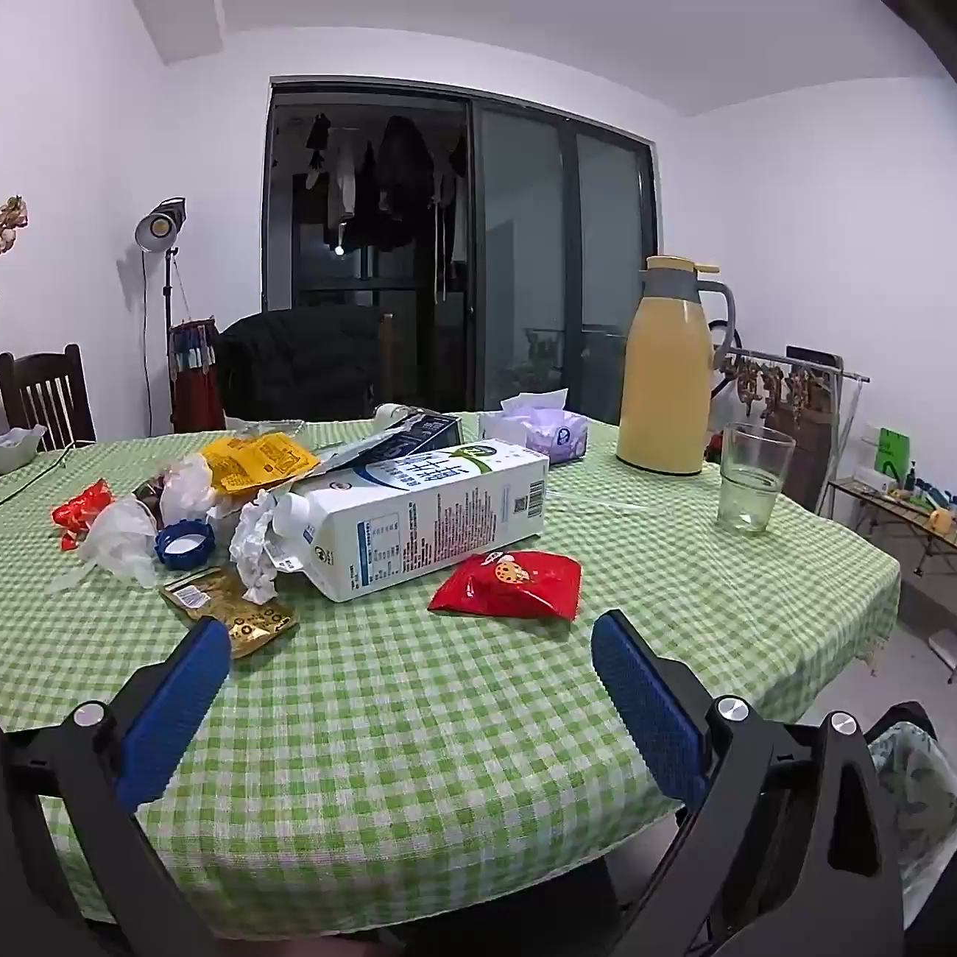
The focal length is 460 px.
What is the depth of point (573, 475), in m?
0.557
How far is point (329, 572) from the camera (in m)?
0.289
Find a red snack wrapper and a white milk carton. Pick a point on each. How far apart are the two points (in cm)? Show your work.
Red snack wrapper: pixel (498, 583), depth: about 28.4 cm
White milk carton: pixel (360, 529), depth: about 29.1 cm
Offset in the image plane: about 9.5 cm
Depth offset = 29.1 - 28.4 = 0.7 cm
Straight-line distance = sqrt(offset in the image plane^2 + depth offset^2) = sqrt(9.5^2 + 0.7^2) = 9.5 cm
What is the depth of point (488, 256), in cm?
212.7
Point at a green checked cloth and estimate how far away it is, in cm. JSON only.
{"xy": [397, 762], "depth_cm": 17.8}
